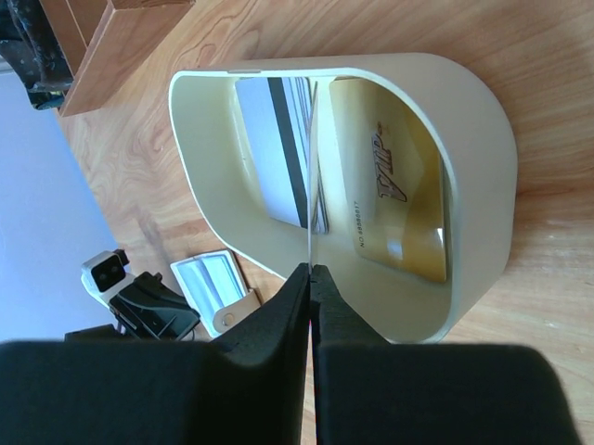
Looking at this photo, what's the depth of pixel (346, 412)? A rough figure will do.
0.03 meters

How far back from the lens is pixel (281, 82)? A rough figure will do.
0.20 meters

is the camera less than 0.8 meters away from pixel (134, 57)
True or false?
true

